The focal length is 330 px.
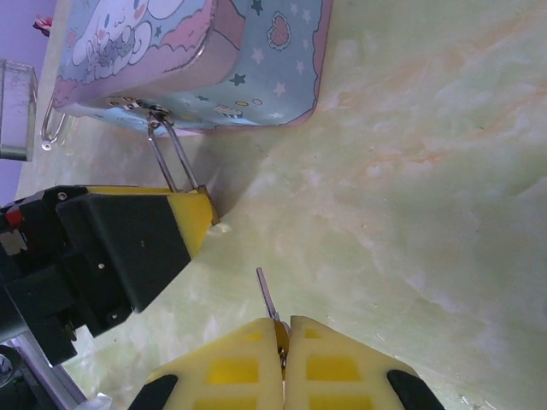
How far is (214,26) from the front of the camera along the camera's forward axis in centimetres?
12.0

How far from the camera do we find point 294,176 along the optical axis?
0.587ft

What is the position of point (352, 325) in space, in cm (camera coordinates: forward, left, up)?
(14.6, -3.4, -5.3)

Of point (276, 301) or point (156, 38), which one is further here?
point (276, 301)

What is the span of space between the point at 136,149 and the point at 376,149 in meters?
0.226

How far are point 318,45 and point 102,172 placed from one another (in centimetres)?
26.1

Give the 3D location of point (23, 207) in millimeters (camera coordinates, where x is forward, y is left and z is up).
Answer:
(142, 109, -1)

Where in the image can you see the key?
(266, 295)

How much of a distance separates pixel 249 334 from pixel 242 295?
116mm

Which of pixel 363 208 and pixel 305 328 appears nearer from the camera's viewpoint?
pixel 305 328

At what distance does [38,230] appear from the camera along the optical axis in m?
0.145

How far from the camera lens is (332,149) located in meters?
0.166

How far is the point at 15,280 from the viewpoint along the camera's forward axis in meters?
0.127

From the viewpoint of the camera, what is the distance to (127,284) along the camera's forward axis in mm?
152

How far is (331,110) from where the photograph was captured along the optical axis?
17.0 cm

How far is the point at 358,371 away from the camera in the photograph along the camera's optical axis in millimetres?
64
